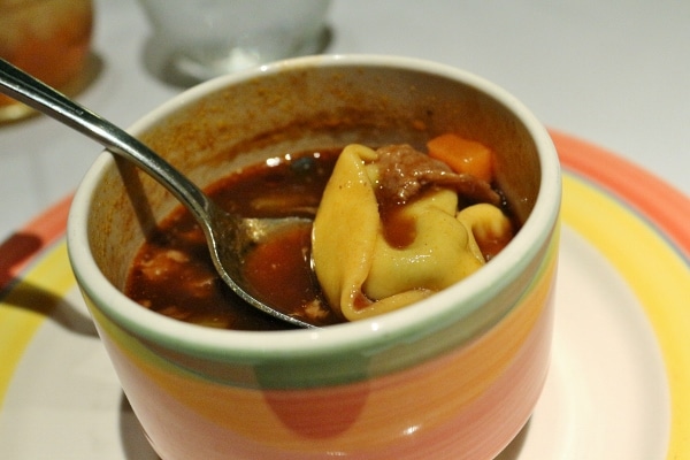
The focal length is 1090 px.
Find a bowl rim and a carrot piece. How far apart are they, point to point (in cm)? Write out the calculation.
Bowl rim: pixel (332, 334), depth ≈ 18.4 cm
Carrot piece: pixel (462, 155), depth ≈ 25.7 cm
Offset in the image plane ≈ 4.6 cm
Depth offset = 25.7 - 18.4 = 7.3 cm
Total distance = √(offset in the image plane² + depth offset²) = √(4.6² + 7.3²) = 8.6 cm
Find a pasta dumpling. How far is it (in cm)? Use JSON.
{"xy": [385, 260], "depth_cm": 23.6}
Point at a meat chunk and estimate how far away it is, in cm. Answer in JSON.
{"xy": [422, 175], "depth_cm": 24.9}
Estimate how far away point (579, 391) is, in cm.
23.6
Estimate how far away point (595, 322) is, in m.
0.248
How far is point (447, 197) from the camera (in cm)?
25.2
